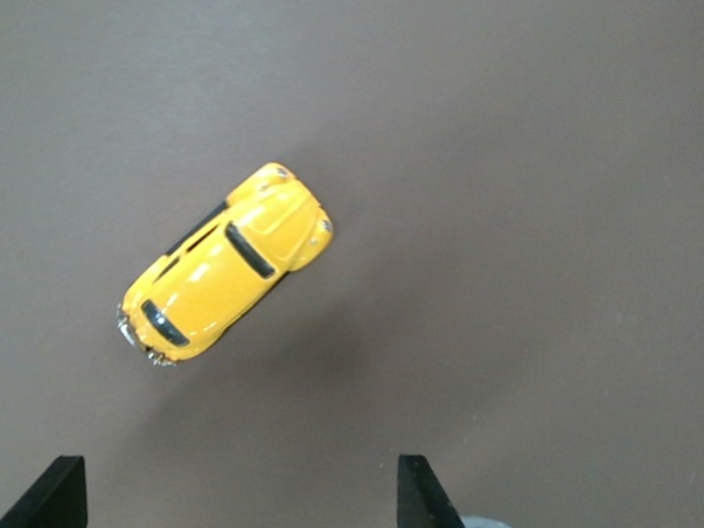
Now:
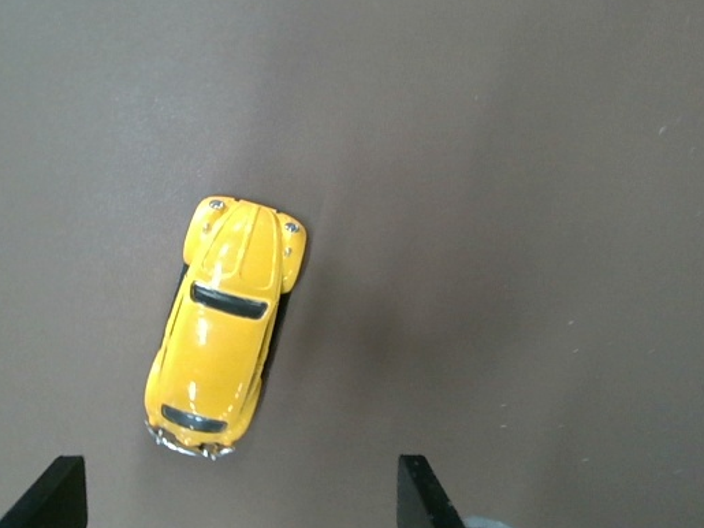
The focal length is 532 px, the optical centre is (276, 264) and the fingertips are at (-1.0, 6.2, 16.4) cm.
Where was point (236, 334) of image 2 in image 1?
[239, 279]
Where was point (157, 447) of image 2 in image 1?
[115, 330]
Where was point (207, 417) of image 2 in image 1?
[176, 328]
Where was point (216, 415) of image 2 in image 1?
[184, 331]
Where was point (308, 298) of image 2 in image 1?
[302, 284]
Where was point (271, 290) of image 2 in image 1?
[283, 263]
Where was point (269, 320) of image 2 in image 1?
[269, 285]
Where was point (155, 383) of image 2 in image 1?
[151, 280]
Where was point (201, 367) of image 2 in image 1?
[195, 287]
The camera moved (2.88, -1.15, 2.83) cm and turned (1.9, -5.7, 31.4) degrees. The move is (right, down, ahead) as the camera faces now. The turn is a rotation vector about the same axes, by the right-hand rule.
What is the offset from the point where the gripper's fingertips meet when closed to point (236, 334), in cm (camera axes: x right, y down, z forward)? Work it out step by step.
In image 1: (239, 279)
Lens distortion: small
Without the rotation = (239, 279) rotated by (-1.9, 5.7, -31.4) degrees = (307, 299)
Shift in x = 307 - 236 = 71 px
Pixels from centre = 307 - 276 = 31 px
Depth = (focal length * move right - pixels from centre * move ahead) / shift = (532 * 2.88 - 31 * 2.83) / 71 = (1532.16 - 87.73) / 71 = 1444.43 / 71 = 20.3 cm
Right of the camera = (x - centre x) * depth / focal length = (236 - 276) * 20.3 / 532 = -1.5 cm
Down from the camera = (y - centre y) * depth / focal length = (334 - 264) * 20.3 / 532 = 2.7 cm
Offset = (right, down, depth) - fingertips = (-1.5, 2.7, 20.3) - (-1.0, 6.2, 16.4) = (-0.5, -3.5, 3.9) cm
If I closed now, would that point be between the fingertips? no
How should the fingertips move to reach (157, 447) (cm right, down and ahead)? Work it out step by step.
In image 1: (115, 330)
Lens distortion: small
Without the rotation = (115, 330) rotated by (-1.9, 5.7, -31.4) degrees = (229, 405)
Shift in x = 229 - 157 = 72 px
Pixels from centre = 229 - 276 = -47 px
Depth = (focal length * move right - pixels from centre * move ahead) / shift = (532 * 2.88 - (-47) * 2.83) / 72 = (1532.16 - (-133.01)) / 72 = 1665.17 / 72 = 23.1 cm
Right of the camera = (x - centre x) * depth / focal length = (157 - 276) * 23.1 / 532 = -5.2 cm
Down from the camera = (y - centre y) * depth / focal length = (447 - 264) * 23.1 / 532 = 7.9 cm
Offset = (right, down, depth) - fingertips = (-5.2, 7.9, 23.1) - (-1.0, 6.2, 16.4) = (-4.2, 1.7, 6.7) cm
If I closed now, would that point be between the fingertips? no
